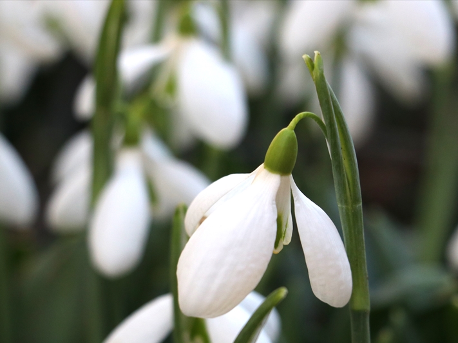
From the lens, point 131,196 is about 27.9 cm away.
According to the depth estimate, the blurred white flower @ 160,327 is 22.4 cm from the camera.
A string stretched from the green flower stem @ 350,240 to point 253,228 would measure 2.0 cm.
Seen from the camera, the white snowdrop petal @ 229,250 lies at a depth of 17.6 cm.
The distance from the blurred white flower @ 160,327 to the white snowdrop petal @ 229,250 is 5.1 cm.
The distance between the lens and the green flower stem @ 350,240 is 18.8 cm.
